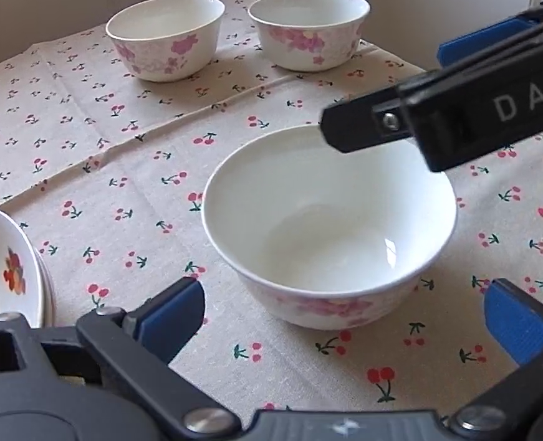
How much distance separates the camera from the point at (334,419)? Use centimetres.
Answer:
around 6.1 centimetres
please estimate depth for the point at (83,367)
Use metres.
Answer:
around 0.096 metres
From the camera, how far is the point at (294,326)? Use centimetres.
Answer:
around 21.5 centimetres
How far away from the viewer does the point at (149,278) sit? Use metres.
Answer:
around 0.244 metres
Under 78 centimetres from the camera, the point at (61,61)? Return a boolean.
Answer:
true
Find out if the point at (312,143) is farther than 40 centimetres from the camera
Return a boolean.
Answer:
false
